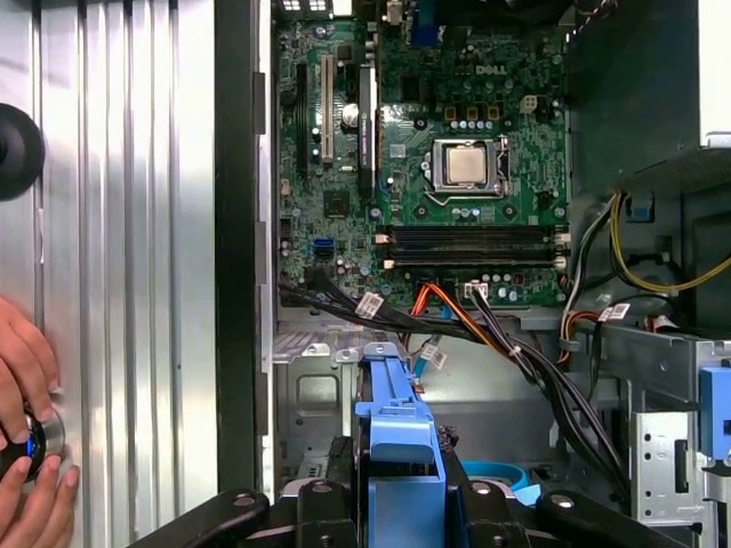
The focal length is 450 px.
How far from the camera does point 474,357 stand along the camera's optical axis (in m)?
0.399

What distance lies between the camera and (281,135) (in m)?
0.381

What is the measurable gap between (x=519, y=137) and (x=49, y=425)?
0.474 metres

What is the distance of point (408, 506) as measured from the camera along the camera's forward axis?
11.6cm

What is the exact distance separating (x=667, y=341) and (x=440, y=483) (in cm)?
20.6

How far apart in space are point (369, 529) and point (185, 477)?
1.109 feet

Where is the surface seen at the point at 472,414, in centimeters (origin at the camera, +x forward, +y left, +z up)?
(39.9, -9.4, -12.0)

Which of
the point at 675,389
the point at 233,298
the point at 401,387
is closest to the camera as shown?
the point at 401,387

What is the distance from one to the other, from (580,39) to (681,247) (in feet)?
0.654

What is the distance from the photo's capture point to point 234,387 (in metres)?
0.221

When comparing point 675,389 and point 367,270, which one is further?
point 367,270

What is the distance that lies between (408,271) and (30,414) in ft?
1.109

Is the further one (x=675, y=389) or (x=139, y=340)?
(x=139, y=340)

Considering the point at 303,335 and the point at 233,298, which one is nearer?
the point at 233,298

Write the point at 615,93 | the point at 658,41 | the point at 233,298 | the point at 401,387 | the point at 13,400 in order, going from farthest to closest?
the point at 13,400 > the point at 615,93 > the point at 658,41 > the point at 233,298 > the point at 401,387

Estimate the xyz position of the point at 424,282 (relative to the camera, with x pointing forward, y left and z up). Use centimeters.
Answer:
(37.2, -4.8, -0.3)

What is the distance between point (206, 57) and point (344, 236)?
0.205 metres

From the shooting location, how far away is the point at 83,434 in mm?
394

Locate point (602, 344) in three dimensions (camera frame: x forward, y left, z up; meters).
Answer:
(0.329, -0.174, -0.048)

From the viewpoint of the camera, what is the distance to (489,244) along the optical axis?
0.376m

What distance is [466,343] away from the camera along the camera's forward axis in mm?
399

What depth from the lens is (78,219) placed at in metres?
0.393

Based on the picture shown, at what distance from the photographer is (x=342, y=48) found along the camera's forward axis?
37.9 centimetres
